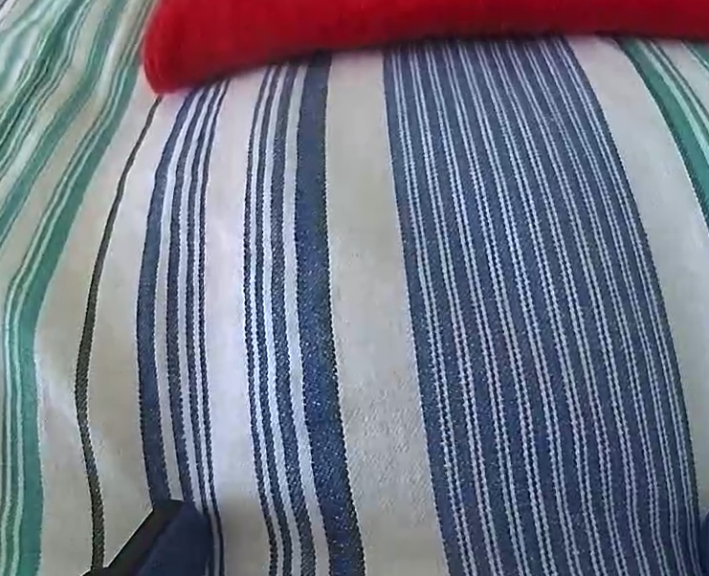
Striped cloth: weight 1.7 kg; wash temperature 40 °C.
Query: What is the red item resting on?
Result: The red item is resting on a striped cloth.
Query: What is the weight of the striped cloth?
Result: 1.7 kg
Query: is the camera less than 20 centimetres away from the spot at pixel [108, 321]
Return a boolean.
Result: True
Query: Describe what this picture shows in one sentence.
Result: A folded-looking red fabric item lies on a cloth with blue, green and off-white stripes, with dark gripper tips at the lower edge.
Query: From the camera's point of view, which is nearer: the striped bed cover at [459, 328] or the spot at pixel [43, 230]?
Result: The striped bed cover at [459, 328]
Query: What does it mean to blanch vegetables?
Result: Boil them briefly, then cool them quickly
